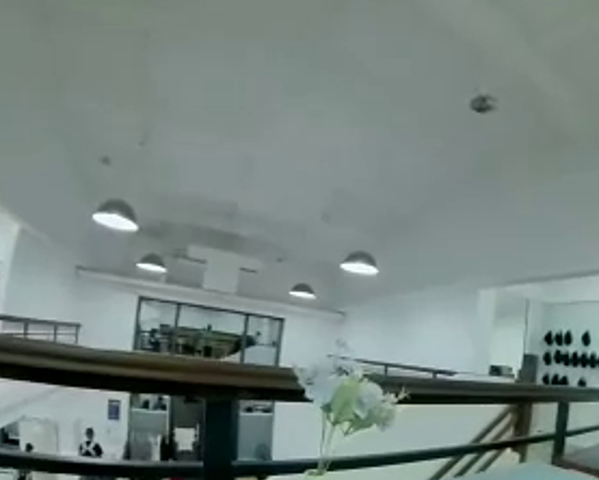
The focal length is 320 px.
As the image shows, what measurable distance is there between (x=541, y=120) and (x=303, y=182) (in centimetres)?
291.2

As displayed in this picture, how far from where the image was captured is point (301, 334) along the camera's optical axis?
5.841 meters

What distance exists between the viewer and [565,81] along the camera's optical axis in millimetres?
2203

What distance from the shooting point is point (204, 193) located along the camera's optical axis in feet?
16.570

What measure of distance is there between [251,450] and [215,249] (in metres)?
4.158

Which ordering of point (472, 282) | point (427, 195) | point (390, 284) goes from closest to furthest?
point (472, 282)
point (427, 195)
point (390, 284)

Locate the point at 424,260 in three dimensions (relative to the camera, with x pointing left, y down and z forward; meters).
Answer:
(-1.731, 0.235, 4.484)

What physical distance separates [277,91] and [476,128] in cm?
195.5

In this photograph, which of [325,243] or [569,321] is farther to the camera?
[325,243]

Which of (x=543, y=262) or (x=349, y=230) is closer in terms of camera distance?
(x=543, y=262)

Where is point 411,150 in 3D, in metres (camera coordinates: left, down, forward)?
(-1.175, -1.051, 3.654)

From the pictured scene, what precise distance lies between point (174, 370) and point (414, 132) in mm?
3393

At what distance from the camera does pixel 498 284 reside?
3.336 meters

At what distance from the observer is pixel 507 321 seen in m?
4.082

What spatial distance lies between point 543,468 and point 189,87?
4021 mm

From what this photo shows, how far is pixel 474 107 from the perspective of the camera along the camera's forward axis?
2.112 metres

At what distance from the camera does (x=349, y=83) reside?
3.105m

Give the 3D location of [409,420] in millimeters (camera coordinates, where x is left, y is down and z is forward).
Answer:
(-801, 1428, 2250)

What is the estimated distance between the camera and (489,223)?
3.600 metres

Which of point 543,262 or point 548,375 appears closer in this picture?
point 543,262

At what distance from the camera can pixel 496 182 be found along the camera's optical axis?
370.4cm

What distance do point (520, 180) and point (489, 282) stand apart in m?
1.307

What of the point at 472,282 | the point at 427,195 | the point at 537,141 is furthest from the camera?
the point at 427,195
